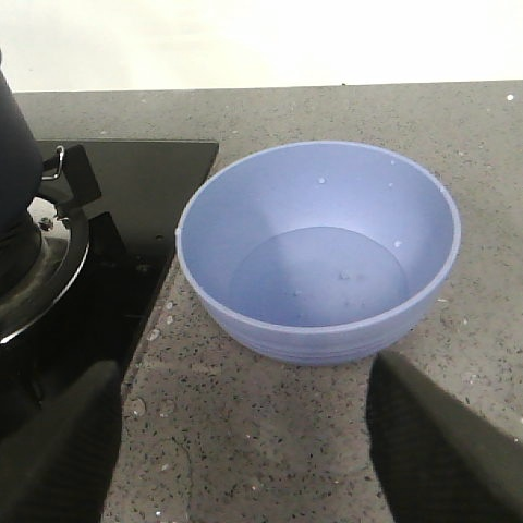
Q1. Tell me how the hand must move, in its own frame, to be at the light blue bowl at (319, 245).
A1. 4.9cm to the right / 4.7cm down / 22.3cm forward

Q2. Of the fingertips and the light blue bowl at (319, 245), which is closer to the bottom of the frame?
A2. the fingertips

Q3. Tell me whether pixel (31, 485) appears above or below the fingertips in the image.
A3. below

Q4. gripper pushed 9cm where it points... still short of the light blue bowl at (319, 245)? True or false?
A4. true

